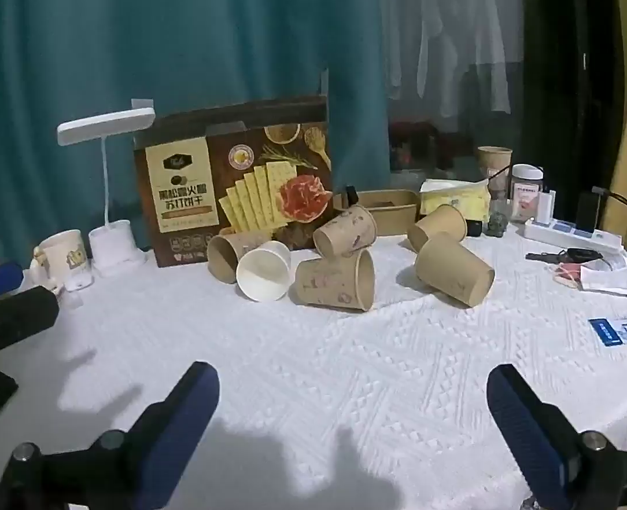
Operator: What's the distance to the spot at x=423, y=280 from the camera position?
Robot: 0.43 meters, roughly.
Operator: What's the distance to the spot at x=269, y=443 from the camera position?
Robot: 0.26 meters, roughly.
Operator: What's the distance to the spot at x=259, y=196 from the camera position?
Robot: 0.58 meters, roughly.
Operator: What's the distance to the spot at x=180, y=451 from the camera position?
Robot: 0.08 meters, roughly.
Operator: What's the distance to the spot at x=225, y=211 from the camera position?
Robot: 0.58 meters, roughly.
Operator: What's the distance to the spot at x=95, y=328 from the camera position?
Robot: 0.43 meters, roughly.
